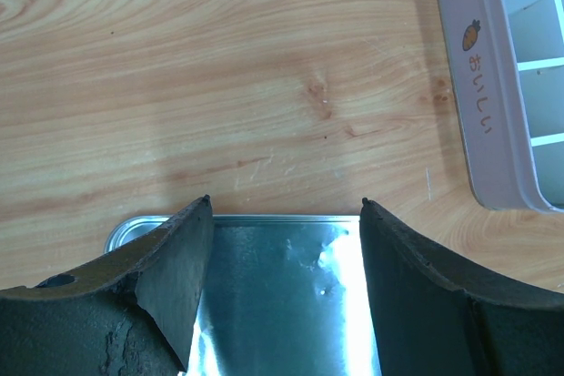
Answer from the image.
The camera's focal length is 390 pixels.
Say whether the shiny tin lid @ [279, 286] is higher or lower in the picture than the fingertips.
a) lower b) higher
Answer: a) lower
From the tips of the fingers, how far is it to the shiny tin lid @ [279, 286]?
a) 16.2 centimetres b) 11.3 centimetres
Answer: b) 11.3 centimetres
